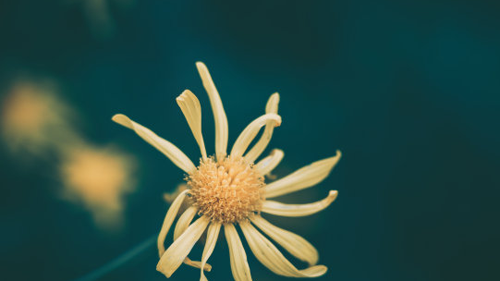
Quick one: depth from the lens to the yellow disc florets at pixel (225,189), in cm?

I'd estimate 8.3 cm.

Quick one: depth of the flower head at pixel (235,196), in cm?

I'd estimate 8.4 cm.

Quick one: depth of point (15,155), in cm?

I'd estimate 9.5 cm.

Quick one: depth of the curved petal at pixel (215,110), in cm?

I'd estimate 8.6 cm.

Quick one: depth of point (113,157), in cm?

I'd estimate 10.1 cm.

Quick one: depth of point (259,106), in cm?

I'd estimate 11.2 cm.

